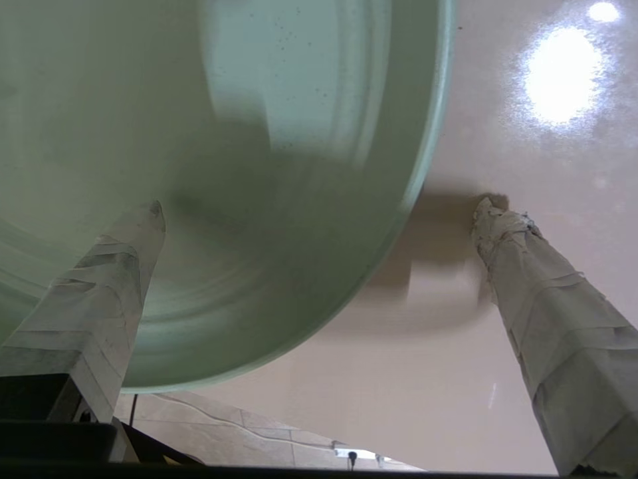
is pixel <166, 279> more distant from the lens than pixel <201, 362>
yes

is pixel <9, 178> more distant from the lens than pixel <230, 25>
yes

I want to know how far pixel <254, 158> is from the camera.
15.6cm

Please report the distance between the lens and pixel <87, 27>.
14.3cm

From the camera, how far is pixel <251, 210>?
16.0cm

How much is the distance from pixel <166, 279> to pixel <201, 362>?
4.0cm

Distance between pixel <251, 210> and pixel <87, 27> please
8.6cm

